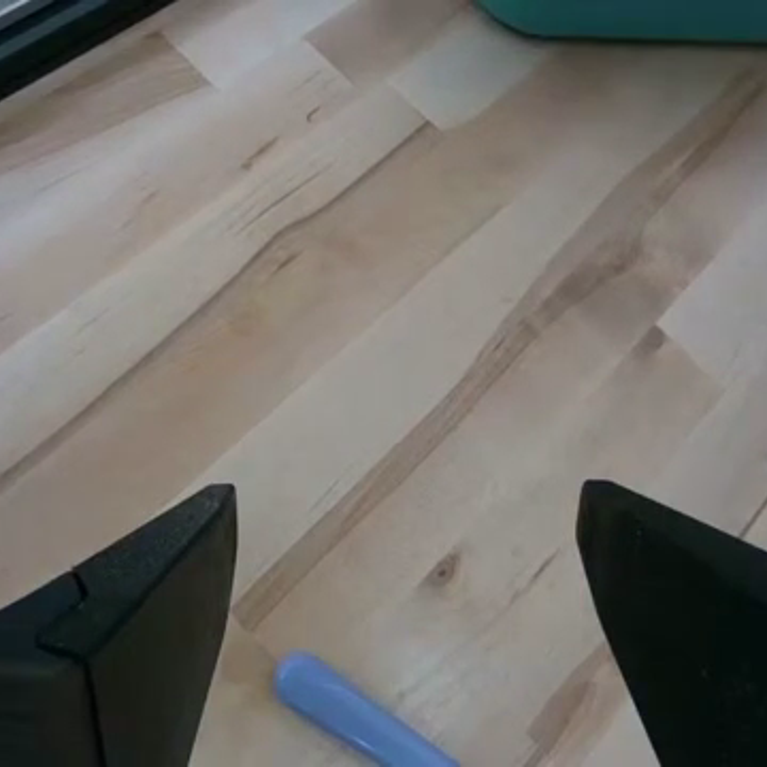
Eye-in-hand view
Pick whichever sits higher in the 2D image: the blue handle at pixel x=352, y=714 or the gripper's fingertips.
the gripper's fingertips
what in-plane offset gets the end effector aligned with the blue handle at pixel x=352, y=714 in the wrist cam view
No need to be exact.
left 8 millimetres, down 132 millimetres
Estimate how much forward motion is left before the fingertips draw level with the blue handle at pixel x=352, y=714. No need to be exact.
roughly 90 millimetres
